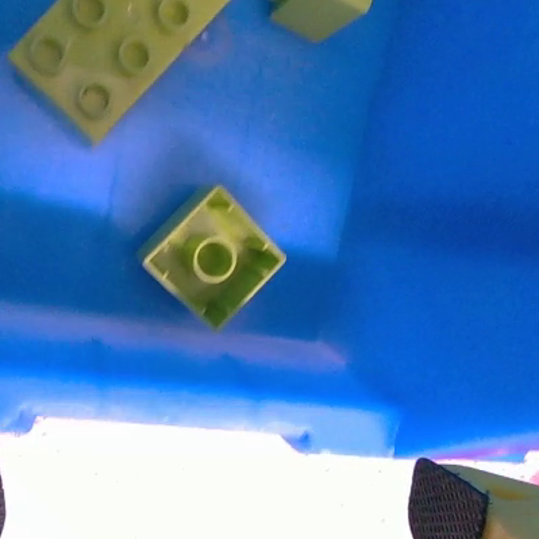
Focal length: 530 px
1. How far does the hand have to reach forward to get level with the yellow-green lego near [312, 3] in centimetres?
10.7 cm
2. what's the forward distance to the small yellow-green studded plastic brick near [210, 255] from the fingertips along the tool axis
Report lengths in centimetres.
7.9 cm
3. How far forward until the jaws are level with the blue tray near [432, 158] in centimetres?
8.5 cm
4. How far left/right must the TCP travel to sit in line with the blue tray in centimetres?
6.4 cm right
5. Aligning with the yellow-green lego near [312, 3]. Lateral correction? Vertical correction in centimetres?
3.0 cm right, 8.0 cm up
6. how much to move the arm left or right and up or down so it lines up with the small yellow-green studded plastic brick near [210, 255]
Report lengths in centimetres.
0.0 cm right, 1.2 cm up
